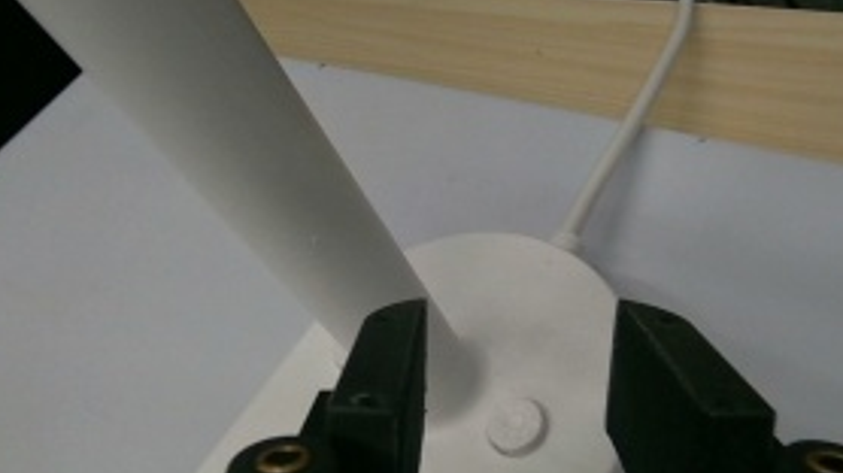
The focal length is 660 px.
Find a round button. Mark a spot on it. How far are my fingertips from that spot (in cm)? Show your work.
Where the fingertips would meet: pixel (505, 341), depth ≈ 11.2 cm
Round button: pixel (513, 429), depth ≈ 15.0 cm
Forward = object depth − fingertip depth = 15.0 − 11.2 = 3.8 cm
Right of the fingertips ≈ 0.5 cm
Down from the fingertips ≈ 2.2 cm
Total distance = √(forward² + right² + down²) = √(3.8² + 0.5² + 2.2²) = 4.4 cm
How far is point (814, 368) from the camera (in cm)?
16.7
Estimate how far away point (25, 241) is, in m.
0.343
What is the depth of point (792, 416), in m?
0.162
